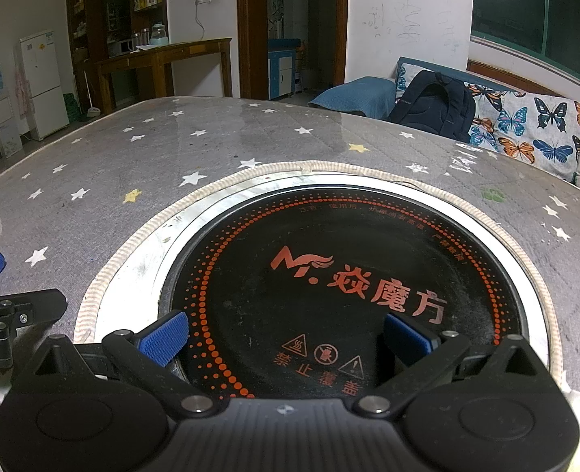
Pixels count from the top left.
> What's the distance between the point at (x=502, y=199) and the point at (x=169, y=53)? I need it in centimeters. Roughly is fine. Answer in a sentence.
The straight-line distance between the point at (x=502, y=199) and the point at (x=169, y=53) is 193cm.
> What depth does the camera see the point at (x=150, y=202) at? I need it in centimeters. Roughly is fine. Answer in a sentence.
The point at (x=150, y=202) has a depth from the camera of 24cm.
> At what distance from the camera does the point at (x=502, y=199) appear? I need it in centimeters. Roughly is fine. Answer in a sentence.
The picture puts the point at (x=502, y=199) at a depth of 26cm.
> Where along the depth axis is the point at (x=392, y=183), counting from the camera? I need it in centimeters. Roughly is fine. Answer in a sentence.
From the look of it, the point at (x=392, y=183) is 27cm from the camera.
